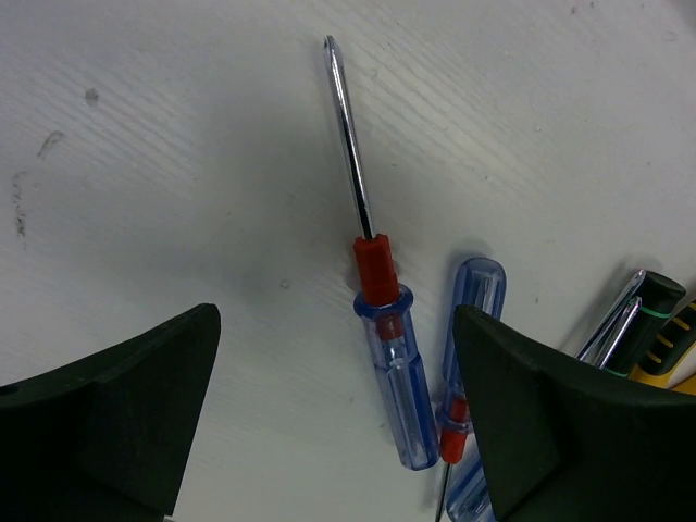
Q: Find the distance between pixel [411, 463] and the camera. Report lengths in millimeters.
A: 198 mm.
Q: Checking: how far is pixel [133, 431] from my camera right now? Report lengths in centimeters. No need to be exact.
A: 9 cm.
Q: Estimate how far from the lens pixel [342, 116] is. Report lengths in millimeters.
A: 143 mm.
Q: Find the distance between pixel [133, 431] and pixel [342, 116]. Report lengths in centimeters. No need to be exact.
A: 11 cm.
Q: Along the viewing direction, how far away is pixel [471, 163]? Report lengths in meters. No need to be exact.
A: 0.16 m.
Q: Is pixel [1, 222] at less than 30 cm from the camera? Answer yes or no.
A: Yes.
